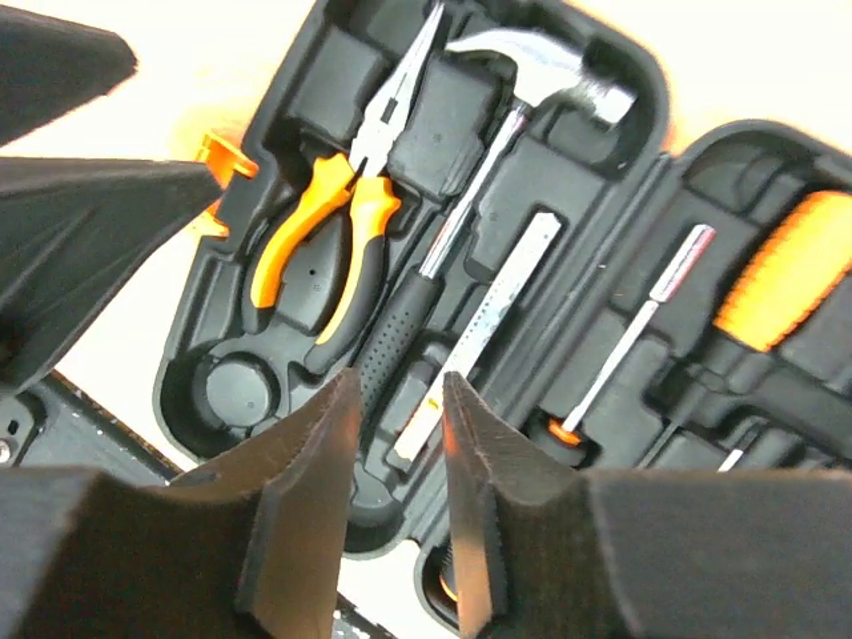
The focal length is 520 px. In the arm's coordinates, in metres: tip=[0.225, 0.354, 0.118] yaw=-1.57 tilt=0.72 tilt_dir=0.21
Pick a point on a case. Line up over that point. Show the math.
Case: pixel (626, 200)
Where the gripper would land: (444, 324)
Offset right in the image ≈ 0.073 m
Offset up in the image ≈ 0.055 m
Image right, in the arm's axes = (cos(yaw), sin(yaw)) = (cos(-1.57), sin(-1.57)) = (0.001, -1.000)
Image up, in the arm's axes = (-sin(yaw), cos(yaw)) = (1.000, 0.001)
Move = offset right * image right + offset up * image up = 0.073 * (0.001, -1.000) + 0.055 * (1.000, 0.001) = (0.055, -0.073) m
Target = tip + move = (0.225, 0.354) + (0.055, -0.073) = (0.280, 0.281) m
Distance to move = sqrt(0.055^2 + (-0.073)^2) = 0.091 m
Lined up before the move (within 0.02 m)? 0.091 >= 0.02, so no
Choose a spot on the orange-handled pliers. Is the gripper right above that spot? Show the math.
Orange-handled pliers: pixel (344, 179)
Where the gripper would land: (444, 324)
Offset right in the image ≈ -0.042 m
Offset up in the image ≈ 0.065 m
Image right, in the arm's axes = (cos(yaw), sin(yaw)) = (cos(-1.57), sin(-1.57)) = (0.001, -1.000)
Image up, in the arm's axes = (-sin(yaw), cos(yaw)) = (1.000, 0.001)
Move = offset right * image right + offset up * image up = -0.042 * (0.001, -1.000) + 0.065 * (1.000, 0.001) = (0.065, 0.042) m
Target = tip + move = (0.225, 0.354) + (0.065, 0.042) = (0.290, 0.396) m
Distance to move = sqrt(0.065^2 + 0.042^2) = 0.077 m
Lined up (within 0.02 m)? 0.077 >= 0.02, so no
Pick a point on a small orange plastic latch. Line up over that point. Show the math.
Small orange plastic latch: pixel (220, 153)
Where the gripper would land: (444, 324)
Offset right in the image ≈ -0.102 m
Offset up in the image ≈ 0.078 m
Image right, in the arm's axes = (cos(yaw), sin(yaw)) = (cos(-1.57), sin(-1.57)) = (0.001, -1.000)
Image up, in the arm's axes = (-sin(yaw), cos(yaw)) = (1.000, 0.001)
Move = offset right * image right + offset up * image up = -0.102 * (0.001, -1.000) + 0.078 * (1.000, 0.001) = (0.078, 0.102) m
Target = tip + move = (0.225, 0.354) + (0.078, 0.102) = (0.303, 0.456) m
Distance to move = sqrt(0.078^2 + 0.102^2) = 0.128 m
Lined up before the move (within 0.02 m)? 0.128 >= 0.02, so no
